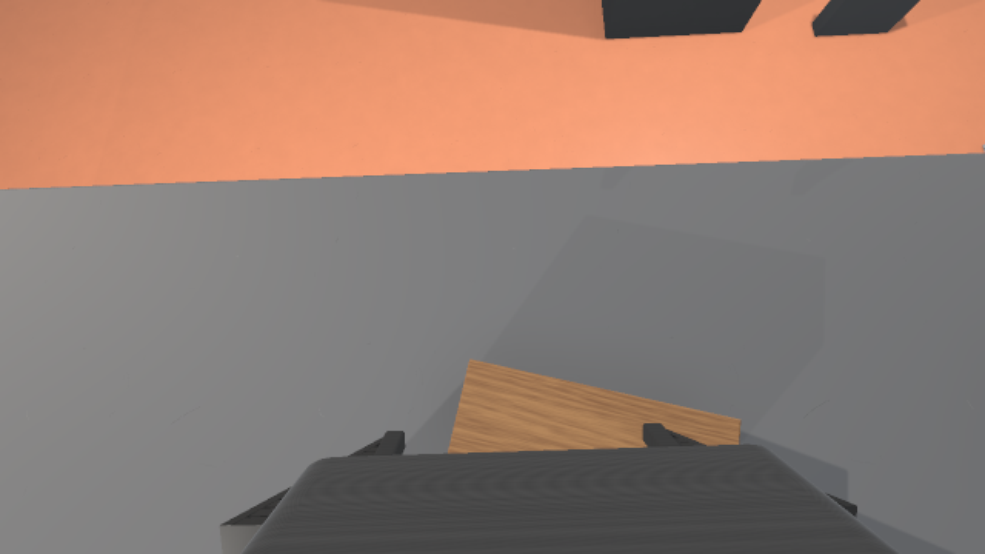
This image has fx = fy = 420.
**Question:** How much further along its pointing direction must the tool tip go to reach the level of the block? (in m) Return JSON.
**Answer:** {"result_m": 0.022}

**Question:** How much further along its pointing direction must the tool tip go to reach the level of the spot at (904, 365)? (in m) Return JSON.
**Answer:** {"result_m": 0.064}

**Question:** How much further along its pointing direction must the tool tip go to reach the level of the spot at (447, 419)? (in m) Return JSON.
**Answer:** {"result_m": 0.066}

**Question:** How much further along its pointing direction must the tool tip go to reach the level of the spot at (139, 454)? (in m) Return JSON.
**Answer:** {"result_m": 0.067}

**Question:** Say whether the arm needs to shift left or right to align with the block. Return JSON.
**Answer:** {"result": "right"}

**Question:** How much do the fingers need to go left or right to get in line with the spot at (447, 419)? (in m) Return JSON. Positive means left.
**Answer:** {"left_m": 0.036}

